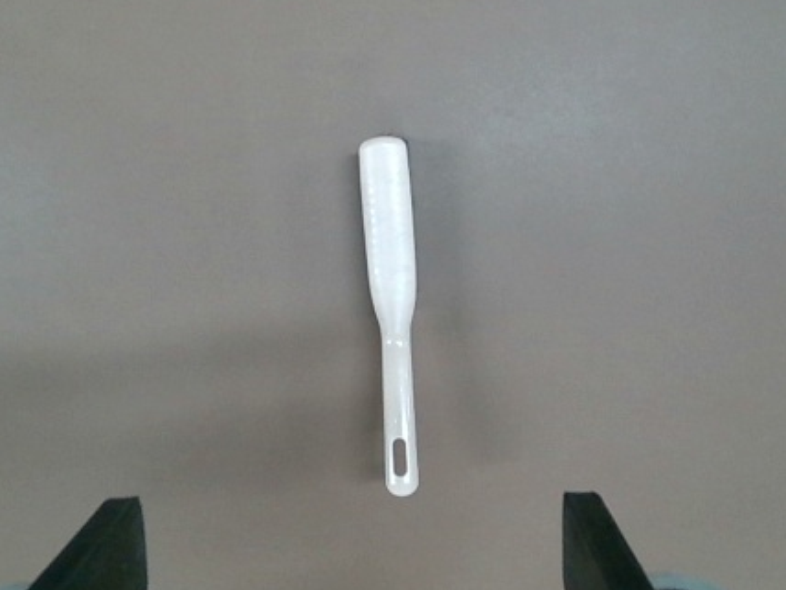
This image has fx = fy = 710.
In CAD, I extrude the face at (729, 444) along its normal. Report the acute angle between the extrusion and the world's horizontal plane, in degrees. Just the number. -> 90
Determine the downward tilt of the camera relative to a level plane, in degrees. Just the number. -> 82
